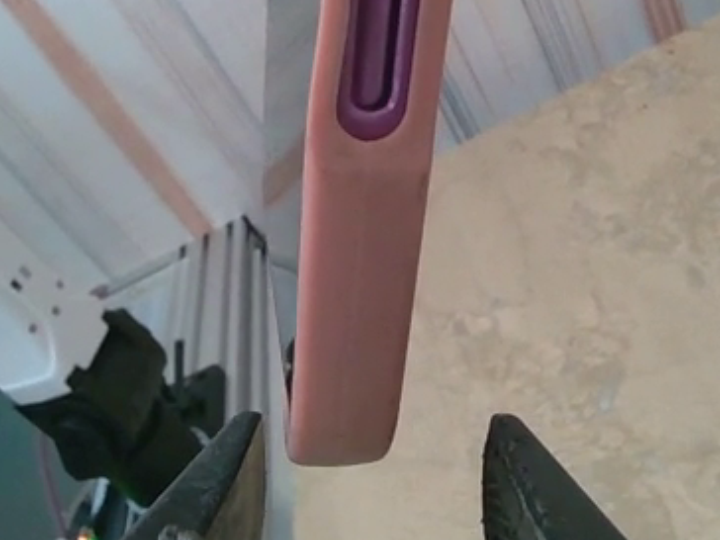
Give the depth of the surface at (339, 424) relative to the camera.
The depth is 85 millimetres.
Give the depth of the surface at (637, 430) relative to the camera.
The depth is 444 millimetres.
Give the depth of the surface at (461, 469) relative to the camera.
The depth is 484 millimetres.
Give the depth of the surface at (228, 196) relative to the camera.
The depth is 823 millimetres.
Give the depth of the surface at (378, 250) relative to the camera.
The depth is 74 millimetres.
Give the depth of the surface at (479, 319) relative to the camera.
The depth is 562 millimetres.
